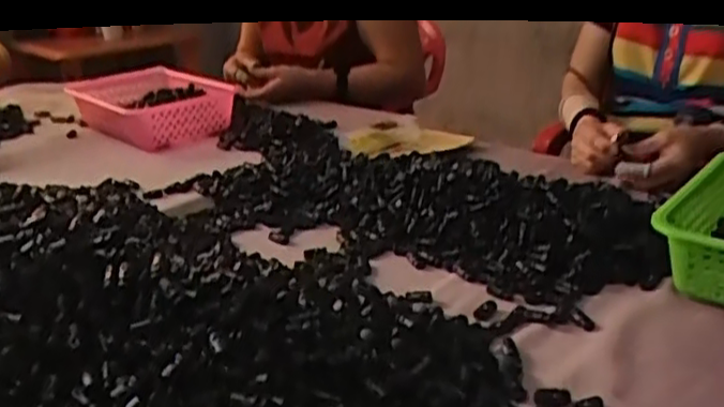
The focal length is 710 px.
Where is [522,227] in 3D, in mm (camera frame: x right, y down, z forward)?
(178, 27, 792)

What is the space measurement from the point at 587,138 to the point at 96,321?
0.737 metres

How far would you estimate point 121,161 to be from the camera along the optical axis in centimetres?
109.2

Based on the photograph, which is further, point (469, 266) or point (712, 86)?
point (712, 86)

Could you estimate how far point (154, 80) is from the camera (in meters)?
1.376

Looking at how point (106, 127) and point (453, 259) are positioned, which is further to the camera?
point (106, 127)

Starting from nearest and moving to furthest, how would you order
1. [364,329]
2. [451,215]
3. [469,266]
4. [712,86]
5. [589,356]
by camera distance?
[364,329], [589,356], [469,266], [451,215], [712,86]

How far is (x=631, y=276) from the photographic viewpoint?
751 mm

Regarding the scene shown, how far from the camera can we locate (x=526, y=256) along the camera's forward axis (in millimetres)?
763

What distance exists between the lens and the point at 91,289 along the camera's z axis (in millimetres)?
541

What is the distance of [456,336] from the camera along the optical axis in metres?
0.618

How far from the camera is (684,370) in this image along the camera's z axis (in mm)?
607

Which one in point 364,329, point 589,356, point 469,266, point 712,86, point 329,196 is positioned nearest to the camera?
point 364,329

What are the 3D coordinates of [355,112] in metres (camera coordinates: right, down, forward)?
(-0.011, -0.149, 1.167)

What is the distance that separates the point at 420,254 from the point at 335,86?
63.9cm

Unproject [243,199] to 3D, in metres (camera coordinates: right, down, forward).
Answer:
(-0.157, -0.005, 0.946)

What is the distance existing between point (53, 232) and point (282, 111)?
2.195ft

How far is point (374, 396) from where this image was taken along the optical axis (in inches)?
20.74

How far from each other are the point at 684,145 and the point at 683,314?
0.374m

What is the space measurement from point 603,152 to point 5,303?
78.5cm

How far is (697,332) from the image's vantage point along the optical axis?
0.661 meters

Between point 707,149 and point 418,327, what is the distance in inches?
25.46

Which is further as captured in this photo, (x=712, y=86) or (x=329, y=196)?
(x=712, y=86)
